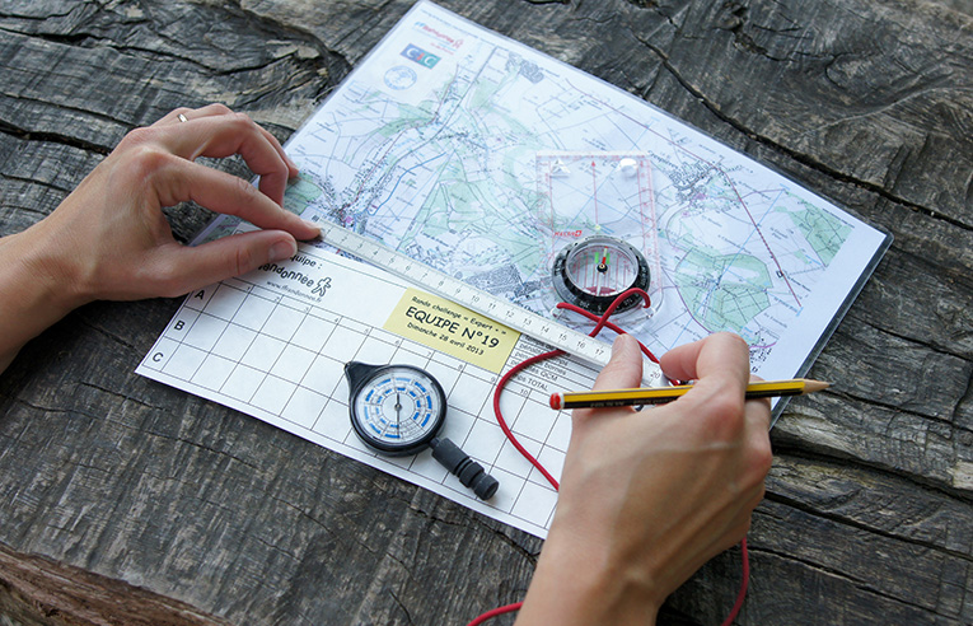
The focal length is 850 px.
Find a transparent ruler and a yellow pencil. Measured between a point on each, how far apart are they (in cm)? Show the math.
Transparent ruler: pixel (477, 300), depth ~ 49.1 cm
Yellow pencil: pixel (676, 393), depth ~ 39.2 cm
Gap in the image plane ~ 10.3 cm
Depth gap = 49.1 - 39.2 = 9.9 cm
Straight-line distance = sqrt(gap in the image plane**2 + depth gap**2) = sqrt(10.3**2 + 9.9**2) = 14.3 cm
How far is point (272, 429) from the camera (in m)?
0.450
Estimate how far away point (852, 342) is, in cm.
47.9
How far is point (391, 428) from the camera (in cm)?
44.0
